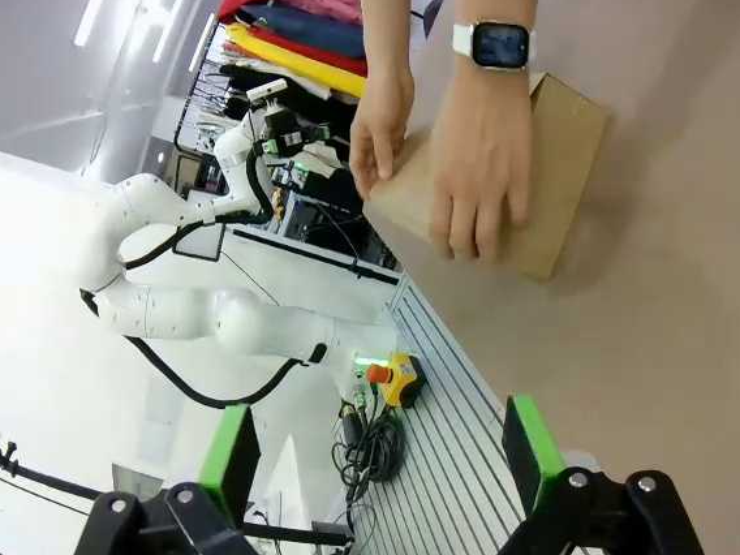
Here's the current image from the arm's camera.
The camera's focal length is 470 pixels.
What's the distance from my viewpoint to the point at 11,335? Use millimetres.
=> 1463 millimetres
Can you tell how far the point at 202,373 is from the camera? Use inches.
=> 55.3 inches
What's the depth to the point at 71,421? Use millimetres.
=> 1536 millimetres
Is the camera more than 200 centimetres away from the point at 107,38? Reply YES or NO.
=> YES
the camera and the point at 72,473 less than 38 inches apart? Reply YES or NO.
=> NO
